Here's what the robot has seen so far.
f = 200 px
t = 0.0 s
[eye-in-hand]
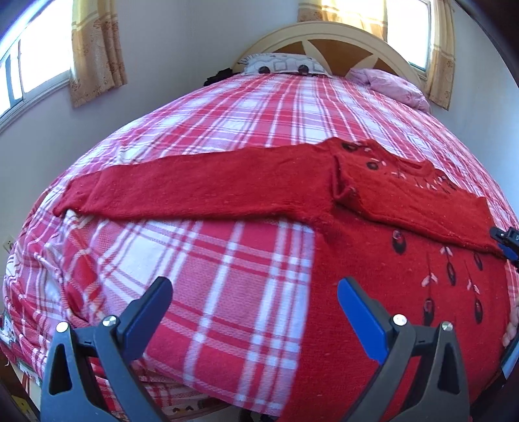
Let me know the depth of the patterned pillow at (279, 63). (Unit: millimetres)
The depth is 997 mm.
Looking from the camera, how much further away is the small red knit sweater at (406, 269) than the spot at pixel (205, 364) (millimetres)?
Just about 34 mm.
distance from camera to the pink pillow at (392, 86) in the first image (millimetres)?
Approximately 837 mm.
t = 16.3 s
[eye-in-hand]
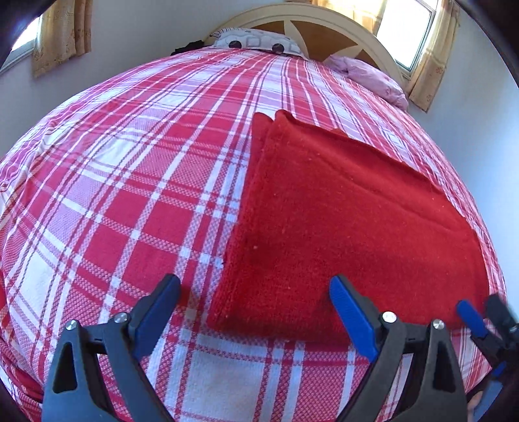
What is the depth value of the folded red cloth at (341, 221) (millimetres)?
About 140 mm from the camera.
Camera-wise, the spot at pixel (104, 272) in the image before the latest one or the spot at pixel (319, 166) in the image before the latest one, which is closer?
I'd say the spot at pixel (104, 272) in the image before the latest one.
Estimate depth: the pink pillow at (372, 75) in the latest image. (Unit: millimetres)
I'd say 844 mm.
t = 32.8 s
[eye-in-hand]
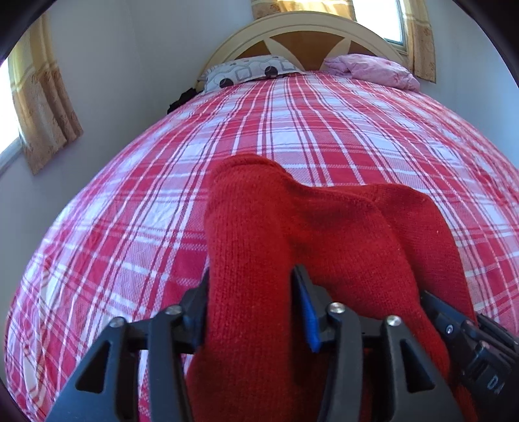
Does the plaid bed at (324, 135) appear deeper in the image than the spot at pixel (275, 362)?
Yep
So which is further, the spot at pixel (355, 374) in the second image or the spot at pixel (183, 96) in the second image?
The more distant is the spot at pixel (183, 96) in the second image.
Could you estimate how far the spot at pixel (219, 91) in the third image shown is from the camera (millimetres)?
The spot at pixel (219, 91) in the third image shown sits about 833 mm away.
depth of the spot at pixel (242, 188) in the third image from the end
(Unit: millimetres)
The camera is 222 mm from the spot at pixel (242, 188) in the third image from the end.
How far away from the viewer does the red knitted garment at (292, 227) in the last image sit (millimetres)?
134 mm or so.
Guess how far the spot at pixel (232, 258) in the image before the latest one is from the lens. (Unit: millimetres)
Around 109 mm.
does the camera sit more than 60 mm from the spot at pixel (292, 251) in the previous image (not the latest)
Yep
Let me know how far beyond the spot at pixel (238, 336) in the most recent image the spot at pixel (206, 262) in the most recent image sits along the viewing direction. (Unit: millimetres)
by 94 mm
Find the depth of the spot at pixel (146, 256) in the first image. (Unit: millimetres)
170 mm from the camera.
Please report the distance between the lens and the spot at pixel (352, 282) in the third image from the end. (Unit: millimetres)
About 96 mm.
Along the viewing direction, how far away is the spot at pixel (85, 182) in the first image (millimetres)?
I'd say 243 mm.
